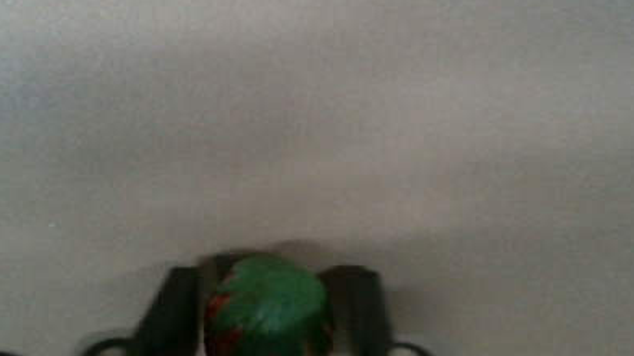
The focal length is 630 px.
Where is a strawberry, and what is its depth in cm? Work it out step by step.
Position in the image: (269, 314)
Edges: (204, 330), (332, 330)
Span in pixels = 332 − 204 = 128 px
Actual span ≈ 2.8 cm
Distance = focal length × actual span / span in pixels = 630 × 2.8 / 128 = 13.8 cm
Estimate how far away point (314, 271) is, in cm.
15.5
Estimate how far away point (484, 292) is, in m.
0.155
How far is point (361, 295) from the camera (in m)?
0.146
